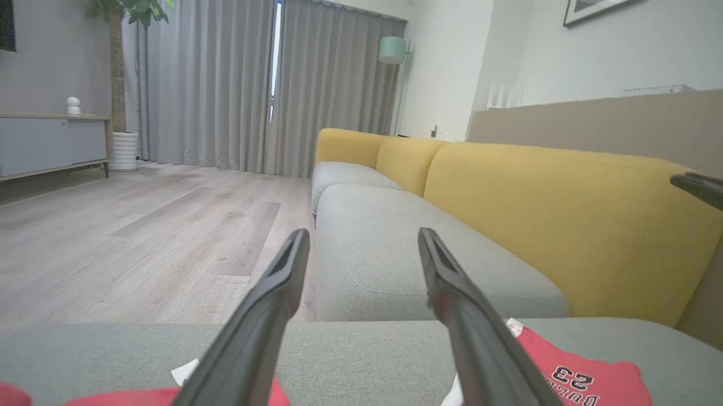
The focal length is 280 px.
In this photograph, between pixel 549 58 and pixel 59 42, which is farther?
pixel 59 42

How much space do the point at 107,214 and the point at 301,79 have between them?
8.024 feet

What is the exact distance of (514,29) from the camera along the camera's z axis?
1.654 metres

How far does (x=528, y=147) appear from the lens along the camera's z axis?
101.0 centimetres

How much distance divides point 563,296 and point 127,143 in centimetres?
323.8

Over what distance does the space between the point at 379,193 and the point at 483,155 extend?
1.564 feet

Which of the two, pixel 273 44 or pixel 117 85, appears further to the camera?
pixel 273 44

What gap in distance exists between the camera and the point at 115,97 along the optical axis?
2.347 m

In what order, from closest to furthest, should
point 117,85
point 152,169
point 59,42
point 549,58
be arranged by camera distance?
1. point 549,58
2. point 59,42
3. point 117,85
4. point 152,169

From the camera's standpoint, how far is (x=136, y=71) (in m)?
2.874

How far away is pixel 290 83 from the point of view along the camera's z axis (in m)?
3.198

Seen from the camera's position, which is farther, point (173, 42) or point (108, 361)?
point (173, 42)

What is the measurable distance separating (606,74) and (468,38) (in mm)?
949

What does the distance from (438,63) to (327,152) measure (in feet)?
4.065

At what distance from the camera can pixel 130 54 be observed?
108.09 inches

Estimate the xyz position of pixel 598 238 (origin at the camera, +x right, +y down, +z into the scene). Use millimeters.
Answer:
(562, 55, 640)

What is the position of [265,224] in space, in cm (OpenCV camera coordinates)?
(-60.0, 5.3, 171.8)

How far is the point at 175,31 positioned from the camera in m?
2.844

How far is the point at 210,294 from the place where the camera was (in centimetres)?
97.6

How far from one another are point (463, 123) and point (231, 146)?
2651 mm

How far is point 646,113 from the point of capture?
82.3cm

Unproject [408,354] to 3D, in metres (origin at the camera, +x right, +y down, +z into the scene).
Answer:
(0.055, 0.167, 0.328)

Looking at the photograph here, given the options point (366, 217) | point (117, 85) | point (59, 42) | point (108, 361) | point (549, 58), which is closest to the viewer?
point (108, 361)
